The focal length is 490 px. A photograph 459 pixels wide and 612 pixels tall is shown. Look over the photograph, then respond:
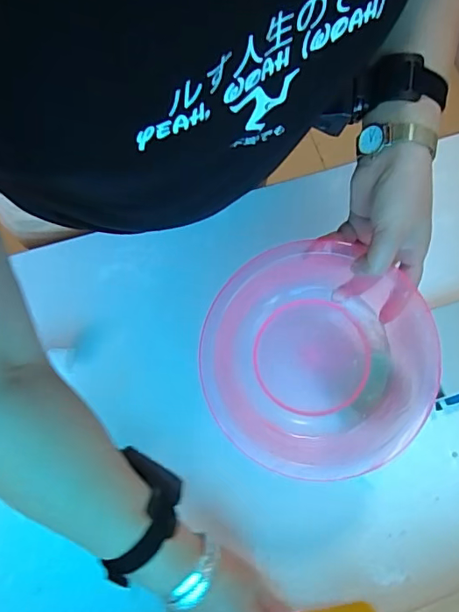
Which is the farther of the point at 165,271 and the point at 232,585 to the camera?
the point at 165,271

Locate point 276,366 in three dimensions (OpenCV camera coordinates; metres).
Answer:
(0.046, 0.060, 0.482)

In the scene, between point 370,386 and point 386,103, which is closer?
point 386,103

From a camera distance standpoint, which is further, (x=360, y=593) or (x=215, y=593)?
(x=360, y=593)

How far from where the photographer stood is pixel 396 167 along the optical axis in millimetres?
376

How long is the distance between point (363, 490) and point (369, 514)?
24 millimetres

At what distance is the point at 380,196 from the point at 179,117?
0.204 meters

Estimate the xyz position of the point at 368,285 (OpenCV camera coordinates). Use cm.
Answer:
(13.3, -1.9, 46.4)

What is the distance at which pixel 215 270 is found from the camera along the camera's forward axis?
593 millimetres

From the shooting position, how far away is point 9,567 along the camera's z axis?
493mm

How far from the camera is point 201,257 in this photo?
597 millimetres

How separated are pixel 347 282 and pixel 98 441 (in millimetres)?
265

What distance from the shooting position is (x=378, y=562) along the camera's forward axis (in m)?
0.507

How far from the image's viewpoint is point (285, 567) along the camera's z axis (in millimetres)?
503

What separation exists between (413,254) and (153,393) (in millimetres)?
311

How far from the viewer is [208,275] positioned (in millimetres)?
591

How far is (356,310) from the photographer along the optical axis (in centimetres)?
47.3

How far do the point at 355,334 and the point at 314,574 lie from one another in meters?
0.252

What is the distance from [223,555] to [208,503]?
0.095 m

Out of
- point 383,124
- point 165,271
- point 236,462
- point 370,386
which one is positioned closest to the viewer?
point 383,124

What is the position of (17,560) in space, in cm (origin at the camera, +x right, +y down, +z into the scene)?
(-21.3, 25.7, 49.4)

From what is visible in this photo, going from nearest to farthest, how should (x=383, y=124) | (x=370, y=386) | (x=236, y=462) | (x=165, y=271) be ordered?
(x=383, y=124) < (x=370, y=386) < (x=236, y=462) < (x=165, y=271)

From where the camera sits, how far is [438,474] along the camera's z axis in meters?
0.534
